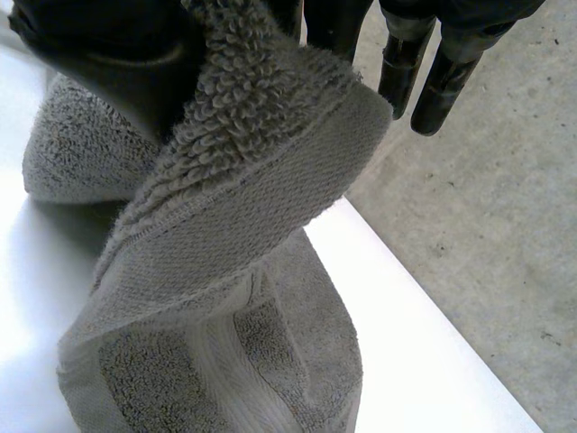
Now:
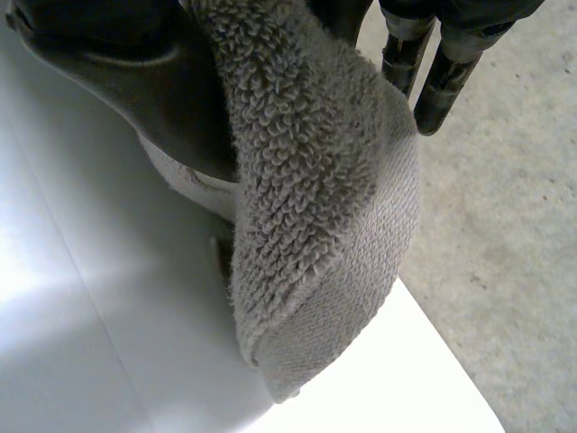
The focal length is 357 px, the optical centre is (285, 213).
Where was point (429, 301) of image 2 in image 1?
[497, 360]
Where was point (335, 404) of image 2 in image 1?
out of view
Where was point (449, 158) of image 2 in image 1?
[501, 210]
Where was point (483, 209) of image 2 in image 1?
[545, 261]
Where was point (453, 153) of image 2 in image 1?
[505, 205]
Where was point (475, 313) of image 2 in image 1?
[552, 373]
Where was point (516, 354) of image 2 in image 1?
out of view
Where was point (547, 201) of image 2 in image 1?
out of view
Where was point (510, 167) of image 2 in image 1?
[569, 216]
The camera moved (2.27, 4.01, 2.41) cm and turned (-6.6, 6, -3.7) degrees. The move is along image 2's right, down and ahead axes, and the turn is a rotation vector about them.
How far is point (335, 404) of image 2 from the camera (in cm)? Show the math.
Same point in image 1: out of view, so can't triangulate
Estimated depth ~ 31.2 cm
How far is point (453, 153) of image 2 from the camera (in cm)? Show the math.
Same point in image 1: (505, 205)
Lens distortion: small
Corrected for the turn = (505, 205) rotated by (6.6, -6, 3.7) degrees = (459, 178)
Shift in y = 178 - 153 = 25 px
Pixels from centre = 178 - 213 = -35 px
Depth = (focal length * move down - pixels from centre * move ahead) / shift = (357 * 4.01 - (-35) * 2.41) / 25 = (1431.57 - (-84.35)) / 25 = 1515.92 / 25 = 60.6 cm
